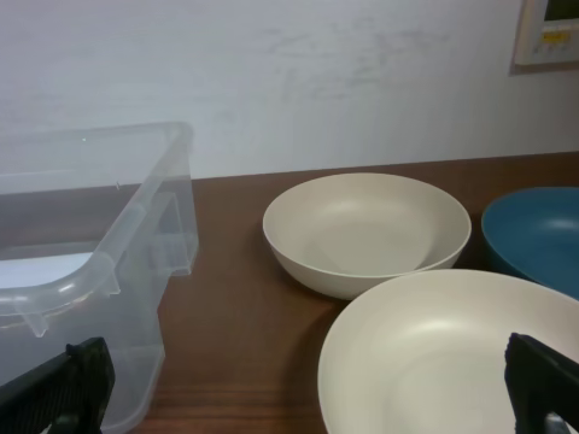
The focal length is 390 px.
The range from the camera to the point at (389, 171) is 60.1 centimetres.
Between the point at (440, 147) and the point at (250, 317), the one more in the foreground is the point at (250, 317).
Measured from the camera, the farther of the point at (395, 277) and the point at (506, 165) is the point at (506, 165).
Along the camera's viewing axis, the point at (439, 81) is 56.3 centimetres out.
